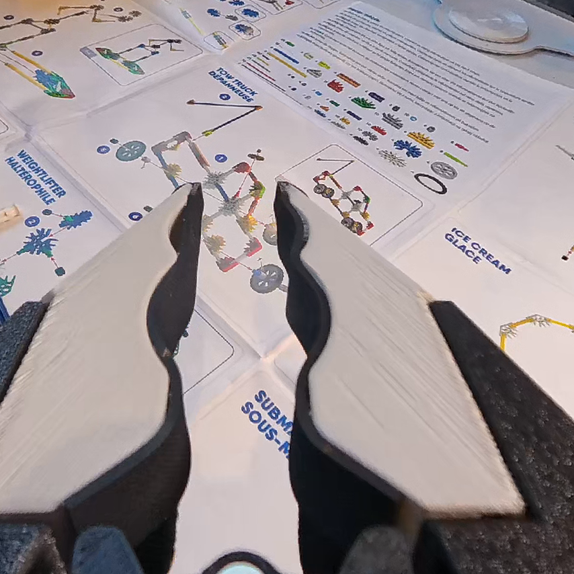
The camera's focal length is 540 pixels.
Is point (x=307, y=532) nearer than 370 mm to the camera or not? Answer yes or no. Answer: Yes.
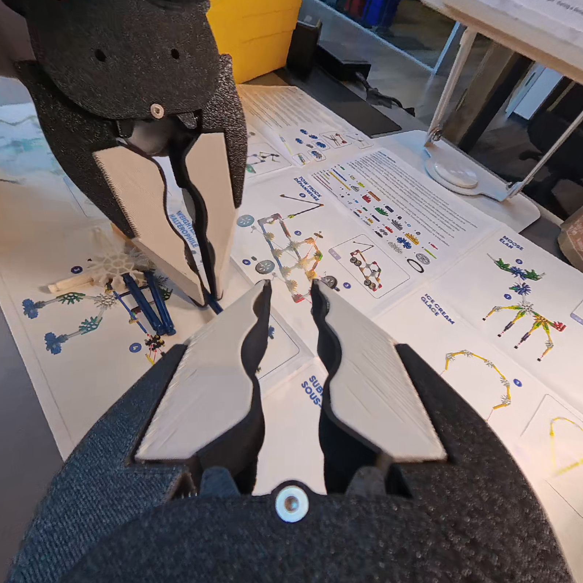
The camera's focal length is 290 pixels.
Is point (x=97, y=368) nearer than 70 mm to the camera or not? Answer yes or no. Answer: No.
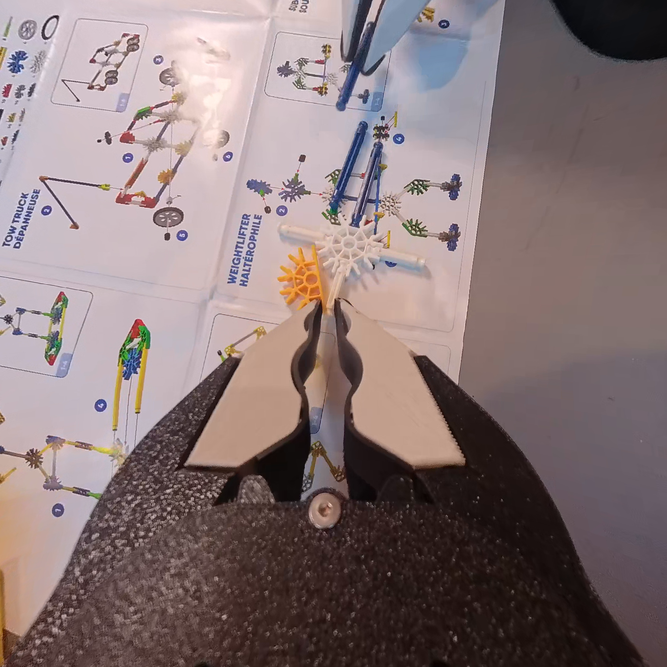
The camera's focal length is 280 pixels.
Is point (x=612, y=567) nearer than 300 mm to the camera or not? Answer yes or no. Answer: Yes.
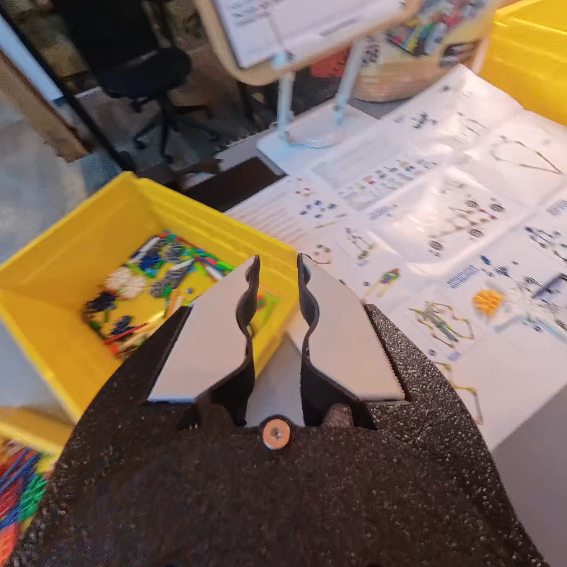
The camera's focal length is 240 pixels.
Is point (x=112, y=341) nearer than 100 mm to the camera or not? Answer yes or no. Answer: No.
